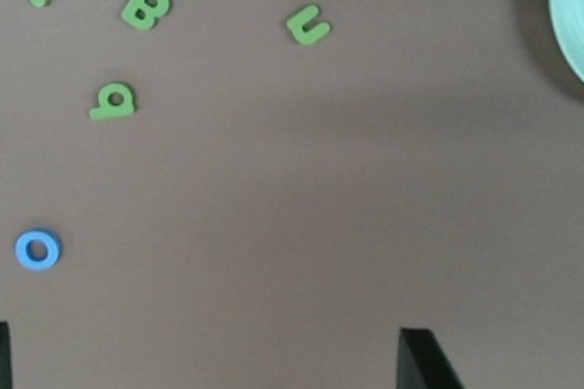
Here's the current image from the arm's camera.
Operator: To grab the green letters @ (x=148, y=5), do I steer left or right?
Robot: For the green letters @ (x=148, y=5), it's left.
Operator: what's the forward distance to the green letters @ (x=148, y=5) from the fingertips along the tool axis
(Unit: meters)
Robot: 0.306 meters more.
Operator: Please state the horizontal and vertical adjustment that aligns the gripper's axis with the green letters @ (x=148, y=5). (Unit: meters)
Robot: It's 0.059 meters left and 0.109 meters up.
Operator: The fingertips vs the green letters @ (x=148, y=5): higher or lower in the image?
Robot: In the image, the fingertips appear lower than the green letters @ (x=148, y=5).
